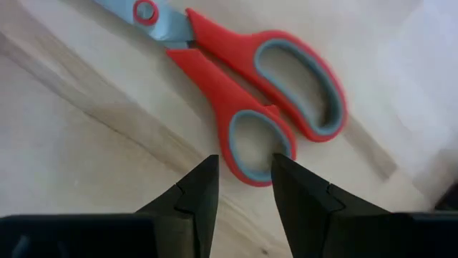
Depth-wise, along the approach, the red scissors at (250,79) lies in front of the fingers by 3.5 cm.
According to the wrist camera, the red scissors at (250,79) sits relative to the claw's center line at 3.5 cm up.
